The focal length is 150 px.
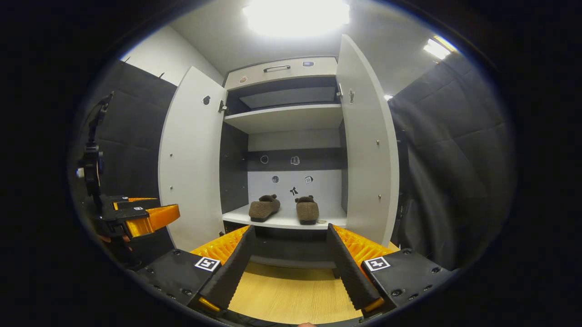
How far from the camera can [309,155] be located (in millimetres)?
707

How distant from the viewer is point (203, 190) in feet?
1.33

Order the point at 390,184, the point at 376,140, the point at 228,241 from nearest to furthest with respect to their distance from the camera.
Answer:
1. the point at 228,241
2. the point at 390,184
3. the point at 376,140

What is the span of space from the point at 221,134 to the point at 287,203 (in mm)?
480

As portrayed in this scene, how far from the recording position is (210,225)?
1.350ft

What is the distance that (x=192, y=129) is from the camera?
1.188ft

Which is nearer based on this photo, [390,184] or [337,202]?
[390,184]

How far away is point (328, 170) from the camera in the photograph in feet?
2.26

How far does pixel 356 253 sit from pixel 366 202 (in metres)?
0.20

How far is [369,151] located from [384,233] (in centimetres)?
16.9

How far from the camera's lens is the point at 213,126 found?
46.4cm

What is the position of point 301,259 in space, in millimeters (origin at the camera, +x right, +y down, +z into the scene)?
(37, 400, 449)

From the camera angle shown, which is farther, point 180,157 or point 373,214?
point 180,157

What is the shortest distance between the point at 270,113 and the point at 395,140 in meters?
0.46

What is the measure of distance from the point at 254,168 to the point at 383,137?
658 millimetres

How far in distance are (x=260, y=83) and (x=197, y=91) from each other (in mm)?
276

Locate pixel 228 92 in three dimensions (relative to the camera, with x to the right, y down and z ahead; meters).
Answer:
(-0.289, -0.388, 0.538)

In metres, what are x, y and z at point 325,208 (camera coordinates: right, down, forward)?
(0.157, 0.223, 0.648)

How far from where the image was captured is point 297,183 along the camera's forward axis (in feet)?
2.33

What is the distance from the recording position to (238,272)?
0.07 m

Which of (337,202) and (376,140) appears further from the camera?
(337,202)

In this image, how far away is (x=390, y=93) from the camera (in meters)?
1.01

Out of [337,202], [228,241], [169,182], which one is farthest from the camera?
[337,202]
